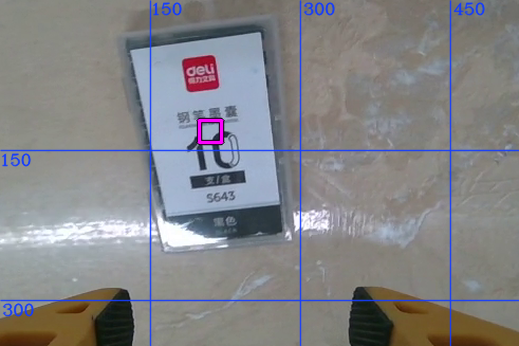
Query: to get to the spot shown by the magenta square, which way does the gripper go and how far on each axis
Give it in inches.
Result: 0.5 inches left; 0.6 inches up; 2.8 inches forward
